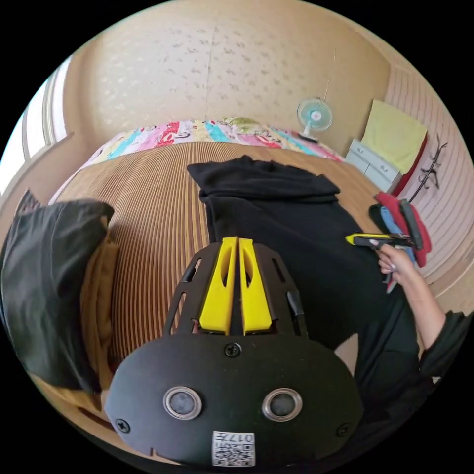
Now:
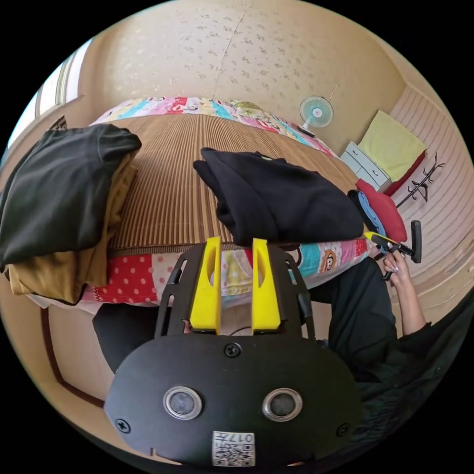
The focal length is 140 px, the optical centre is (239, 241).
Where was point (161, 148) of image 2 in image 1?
[147, 201]
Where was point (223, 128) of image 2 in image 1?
[219, 154]
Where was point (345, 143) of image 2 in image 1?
[348, 142]
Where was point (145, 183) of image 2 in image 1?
[132, 265]
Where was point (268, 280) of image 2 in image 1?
moved
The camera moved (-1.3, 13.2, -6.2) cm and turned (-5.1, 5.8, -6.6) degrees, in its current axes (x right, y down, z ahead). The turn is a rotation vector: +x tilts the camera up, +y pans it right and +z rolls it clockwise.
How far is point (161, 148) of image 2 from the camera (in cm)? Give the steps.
In image 1: (147, 201)
Lens distortion: too large to triangulate
Depth ≈ 34.5 cm
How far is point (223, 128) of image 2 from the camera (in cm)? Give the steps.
In image 1: (219, 154)
Lens distortion: too large to triangulate
Depth ≈ 56.4 cm
